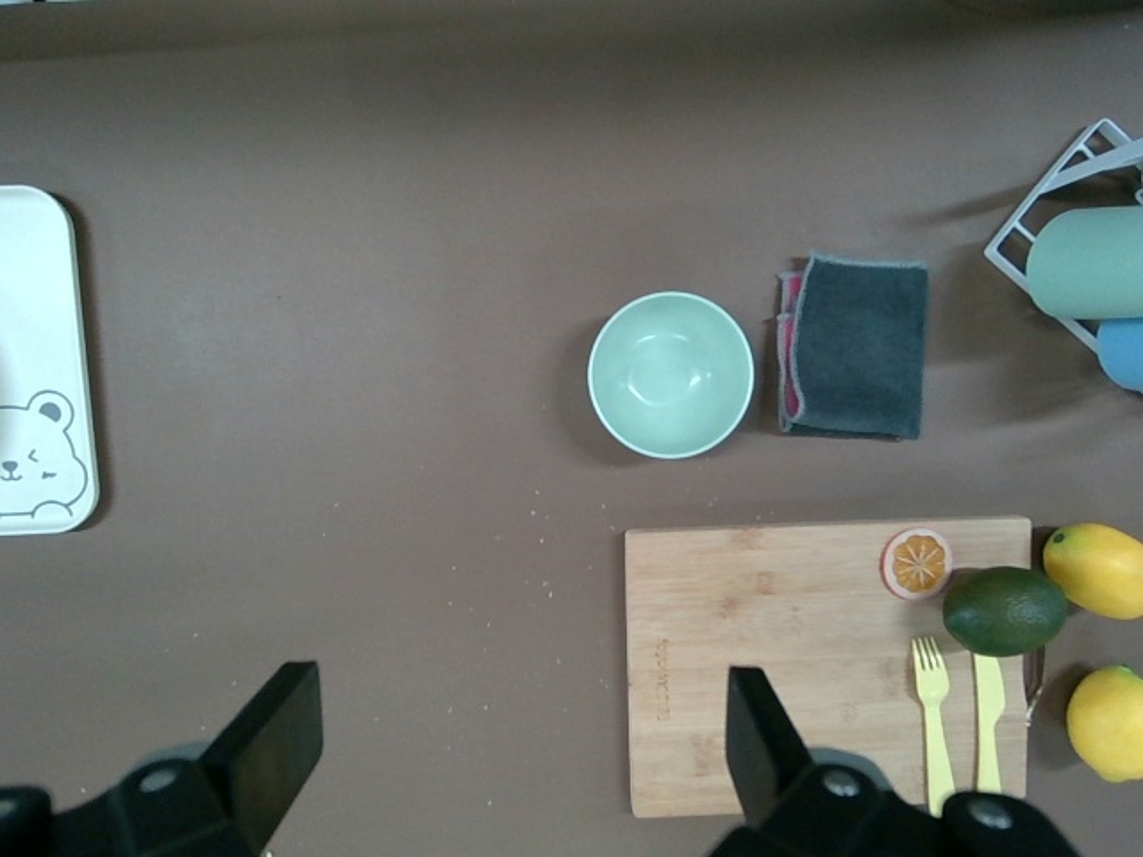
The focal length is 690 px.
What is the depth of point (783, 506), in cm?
56.1
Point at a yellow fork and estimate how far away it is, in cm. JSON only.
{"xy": [931, 670], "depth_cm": 54.8}
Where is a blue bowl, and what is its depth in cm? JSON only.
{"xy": [672, 361], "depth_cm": 53.3}
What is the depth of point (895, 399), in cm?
53.6
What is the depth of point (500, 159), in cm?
53.6
